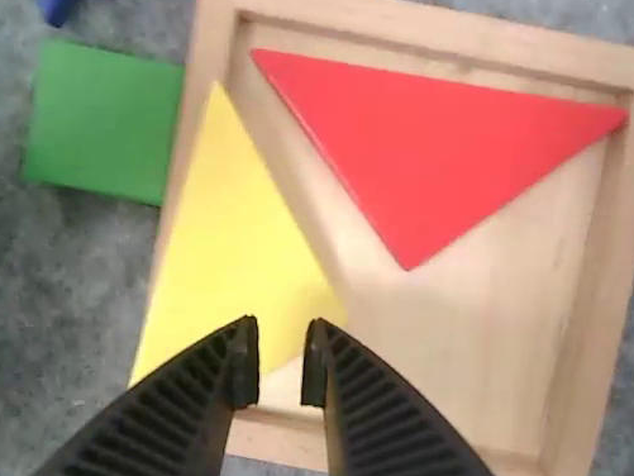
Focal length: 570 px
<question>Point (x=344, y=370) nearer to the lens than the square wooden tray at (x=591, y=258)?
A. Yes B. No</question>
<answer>A. Yes</answer>
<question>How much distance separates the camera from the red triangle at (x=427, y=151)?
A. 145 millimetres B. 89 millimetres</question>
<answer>A. 145 millimetres</answer>
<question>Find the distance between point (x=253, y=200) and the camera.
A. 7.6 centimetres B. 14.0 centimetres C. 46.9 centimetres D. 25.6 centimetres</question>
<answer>B. 14.0 centimetres</answer>
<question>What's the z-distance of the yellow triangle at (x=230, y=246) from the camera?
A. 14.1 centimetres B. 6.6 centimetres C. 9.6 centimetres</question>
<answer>A. 14.1 centimetres</answer>
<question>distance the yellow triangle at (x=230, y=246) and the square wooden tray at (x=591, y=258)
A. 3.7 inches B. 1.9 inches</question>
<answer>A. 3.7 inches</answer>
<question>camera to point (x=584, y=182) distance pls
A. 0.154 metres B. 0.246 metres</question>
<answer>A. 0.154 metres</answer>
